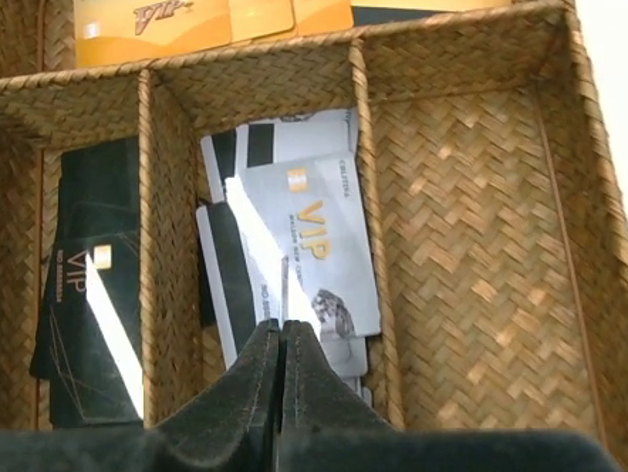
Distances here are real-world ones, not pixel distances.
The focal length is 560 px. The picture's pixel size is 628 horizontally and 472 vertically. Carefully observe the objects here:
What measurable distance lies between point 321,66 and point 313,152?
4.2 centimetres

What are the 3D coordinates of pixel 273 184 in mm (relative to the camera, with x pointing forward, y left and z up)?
(261, 19, 24)

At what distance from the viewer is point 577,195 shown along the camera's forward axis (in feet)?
0.754

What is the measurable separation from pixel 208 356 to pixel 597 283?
166mm

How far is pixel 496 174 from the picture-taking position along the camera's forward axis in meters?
0.255

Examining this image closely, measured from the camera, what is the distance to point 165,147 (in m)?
0.236

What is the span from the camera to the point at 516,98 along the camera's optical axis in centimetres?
26.2

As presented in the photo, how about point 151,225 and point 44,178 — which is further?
point 44,178

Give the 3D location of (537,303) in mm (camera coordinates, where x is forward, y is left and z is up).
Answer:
(237, -96, -29)

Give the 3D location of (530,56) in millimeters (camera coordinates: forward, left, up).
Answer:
(237, -91, 76)

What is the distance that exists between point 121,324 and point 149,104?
10.0 centimetres

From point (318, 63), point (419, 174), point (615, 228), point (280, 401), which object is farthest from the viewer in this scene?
point (419, 174)

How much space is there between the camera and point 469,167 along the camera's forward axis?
10.12 inches

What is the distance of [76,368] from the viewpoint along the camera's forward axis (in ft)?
0.817

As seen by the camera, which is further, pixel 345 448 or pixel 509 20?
pixel 509 20

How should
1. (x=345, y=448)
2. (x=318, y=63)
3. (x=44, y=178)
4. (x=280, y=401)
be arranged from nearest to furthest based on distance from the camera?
(x=345, y=448) < (x=280, y=401) < (x=318, y=63) < (x=44, y=178)

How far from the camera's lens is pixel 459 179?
0.256 m

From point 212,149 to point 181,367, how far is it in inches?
4.22

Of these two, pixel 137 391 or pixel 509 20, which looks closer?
pixel 509 20

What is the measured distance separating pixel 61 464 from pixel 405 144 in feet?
0.806

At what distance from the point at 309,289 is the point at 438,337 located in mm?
60

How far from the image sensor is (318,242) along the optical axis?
25.0 cm

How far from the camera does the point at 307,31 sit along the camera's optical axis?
280 mm
